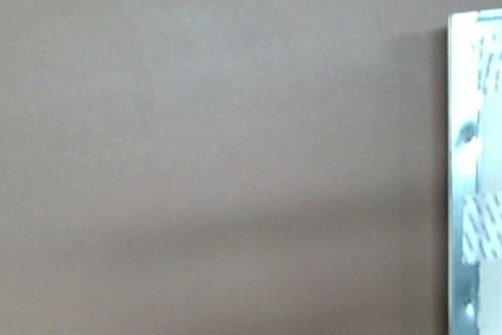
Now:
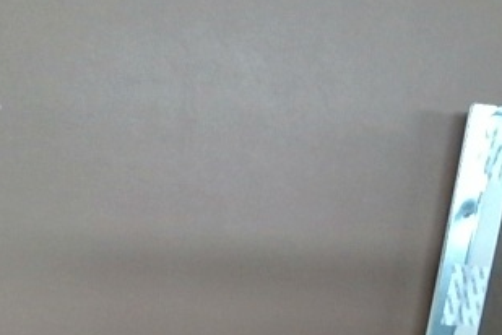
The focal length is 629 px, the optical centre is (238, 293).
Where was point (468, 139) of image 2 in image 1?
[453, 55]
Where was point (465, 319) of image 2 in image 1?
[488, 253]
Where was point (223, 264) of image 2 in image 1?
[216, 247]
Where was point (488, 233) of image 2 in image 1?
[495, 154]
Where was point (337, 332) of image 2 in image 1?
[353, 294]
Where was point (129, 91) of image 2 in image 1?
[76, 85]
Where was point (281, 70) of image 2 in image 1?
[234, 25]
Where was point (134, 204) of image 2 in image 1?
[109, 203]
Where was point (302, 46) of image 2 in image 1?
out of view
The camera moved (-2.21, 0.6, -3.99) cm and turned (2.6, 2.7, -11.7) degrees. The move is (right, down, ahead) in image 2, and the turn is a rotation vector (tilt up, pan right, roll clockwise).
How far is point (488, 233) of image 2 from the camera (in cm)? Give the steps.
In image 1: (495, 154)
Lens distortion: small
Corrected for the turn = (495, 154) rotated by (-2.6, -2.7, 11.7) degrees = (479, 236)
Shift in x = 479 - 488 = -9 px, too small to triangulate
Depth ≈ 50.1 cm
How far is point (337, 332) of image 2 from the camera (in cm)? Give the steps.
In image 1: (353, 294)
Lens distortion: small
Corrected for the turn = (353, 294) rotated by (-2.6, -2.7, 11.7) degrees = (318, 342)
Shift in x = 318 - 337 = -19 px
Pixels from centre = 318 - 238 = 80 px
Depth = (focal length · move right - pixels from centre · move ahead) / shift = (629 · (-2.21) - 80 · (-3.99)) / (-19) = (-1390.09 - (-319.2)) / (-19) = -1070.89 / (-19) = 56.4 cm
